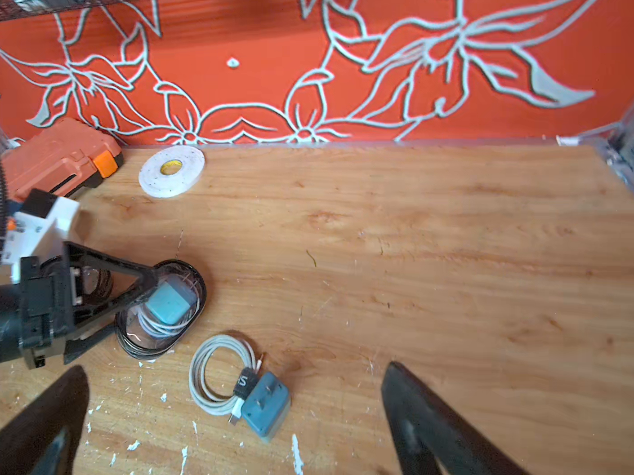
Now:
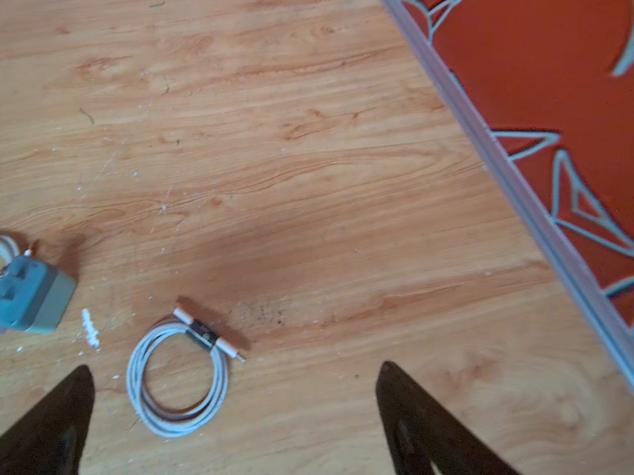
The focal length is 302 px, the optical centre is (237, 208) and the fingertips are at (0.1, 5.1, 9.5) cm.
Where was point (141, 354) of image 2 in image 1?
out of view
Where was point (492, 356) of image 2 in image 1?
out of view
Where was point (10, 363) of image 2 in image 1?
[233, 453]
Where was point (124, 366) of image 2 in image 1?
out of view
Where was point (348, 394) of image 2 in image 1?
out of view
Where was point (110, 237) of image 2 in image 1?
[321, 375]
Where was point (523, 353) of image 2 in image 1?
out of view
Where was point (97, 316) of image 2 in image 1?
[304, 447]
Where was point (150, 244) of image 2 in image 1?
[356, 397]
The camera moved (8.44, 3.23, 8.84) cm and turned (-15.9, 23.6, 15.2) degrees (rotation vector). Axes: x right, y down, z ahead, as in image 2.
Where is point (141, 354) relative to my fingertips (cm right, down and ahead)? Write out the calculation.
Match in image 1: out of view, so can't triangulate
Depth ≈ 21.6 cm
Right of the camera ≈ -6.9 cm
Down from the camera ≈ 9.8 cm
From the fingertips = (right, down, depth) - fingertips = (-6.9, 9.8, 21.6) - (0.1, 5.1, 9.5) = (-7.0, 4.7, 12.1) cm
Between the fingers? no
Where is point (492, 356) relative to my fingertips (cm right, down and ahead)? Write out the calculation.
Match in image 1: out of view, so can't triangulate
Depth ≈ 22.4 cm
Right of the camera ≈ 19.0 cm
Down from the camera ≈ 10.3 cm
From the fingertips = (right, down, depth) - fingertips = (19.0, 10.3, 22.4) - (0.1, 5.1, 9.5) = (18.9, 5.2, 12.9) cm
Between the fingers? no
